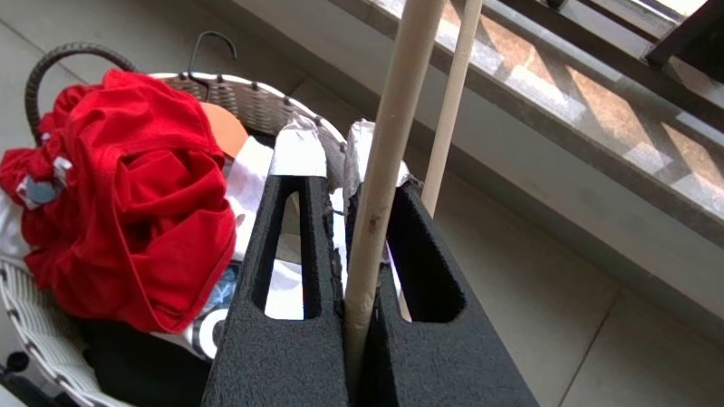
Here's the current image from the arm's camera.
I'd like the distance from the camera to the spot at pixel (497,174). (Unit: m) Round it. 0.91 m
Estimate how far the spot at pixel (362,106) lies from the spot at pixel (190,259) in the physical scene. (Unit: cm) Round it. 54 cm
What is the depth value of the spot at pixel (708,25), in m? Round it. 0.63 m
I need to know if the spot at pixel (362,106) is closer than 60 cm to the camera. No
